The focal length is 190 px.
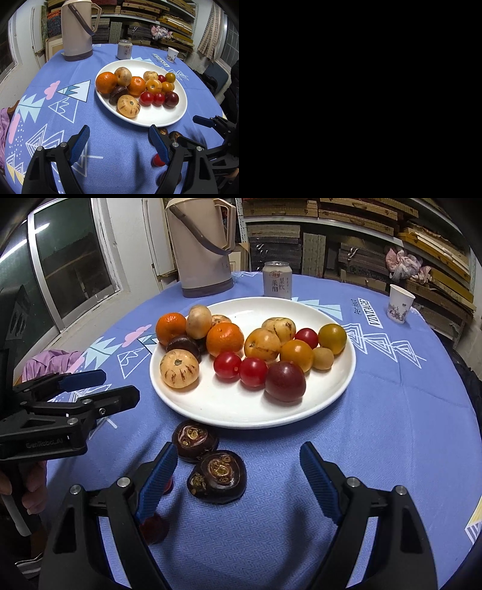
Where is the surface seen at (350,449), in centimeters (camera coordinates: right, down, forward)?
(10.5, 5.0, 14.5)

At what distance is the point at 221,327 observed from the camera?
0.211 meters

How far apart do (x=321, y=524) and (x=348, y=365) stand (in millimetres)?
157

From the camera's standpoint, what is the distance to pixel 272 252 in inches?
40.85

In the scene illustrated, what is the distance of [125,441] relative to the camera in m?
0.178

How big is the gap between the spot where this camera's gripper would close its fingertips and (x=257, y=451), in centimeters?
3.7

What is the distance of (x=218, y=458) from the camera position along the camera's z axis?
13.7 centimetres

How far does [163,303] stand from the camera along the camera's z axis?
463 mm

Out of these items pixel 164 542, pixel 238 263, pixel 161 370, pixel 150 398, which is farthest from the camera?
pixel 238 263

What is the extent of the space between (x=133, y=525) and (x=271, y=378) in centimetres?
14.9

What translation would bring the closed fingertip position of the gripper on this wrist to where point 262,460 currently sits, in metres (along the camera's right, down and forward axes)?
(0.020, 0.019, 0.024)

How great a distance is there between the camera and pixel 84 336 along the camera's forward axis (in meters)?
0.888

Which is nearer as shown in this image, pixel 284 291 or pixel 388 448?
pixel 388 448

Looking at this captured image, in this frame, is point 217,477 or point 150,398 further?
point 150,398

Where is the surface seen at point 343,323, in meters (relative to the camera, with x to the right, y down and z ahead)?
(0.198, -0.138, 0.290)

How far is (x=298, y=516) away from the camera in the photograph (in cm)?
11.7

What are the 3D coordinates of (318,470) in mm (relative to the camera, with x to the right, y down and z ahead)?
(43, 39, 87)

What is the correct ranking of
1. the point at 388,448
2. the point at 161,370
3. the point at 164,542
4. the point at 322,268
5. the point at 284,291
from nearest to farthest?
1. the point at 164,542
2. the point at 388,448
3. the point at 161,370
4. the point at 284,291
5. the point at 322,268

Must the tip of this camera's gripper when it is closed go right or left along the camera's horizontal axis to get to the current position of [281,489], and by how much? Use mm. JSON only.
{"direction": "right", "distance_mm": 34}

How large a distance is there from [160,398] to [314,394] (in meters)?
0.178

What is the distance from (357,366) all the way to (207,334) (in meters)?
0.205

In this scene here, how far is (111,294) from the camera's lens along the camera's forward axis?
1.008 m

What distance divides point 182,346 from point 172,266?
1.634 m

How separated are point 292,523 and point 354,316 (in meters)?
0.390

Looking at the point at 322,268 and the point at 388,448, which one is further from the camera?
the point at 322,268

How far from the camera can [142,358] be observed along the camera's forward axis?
28.3cm

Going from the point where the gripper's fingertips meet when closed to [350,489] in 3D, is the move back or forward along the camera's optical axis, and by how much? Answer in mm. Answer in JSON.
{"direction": "back", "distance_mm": 63}
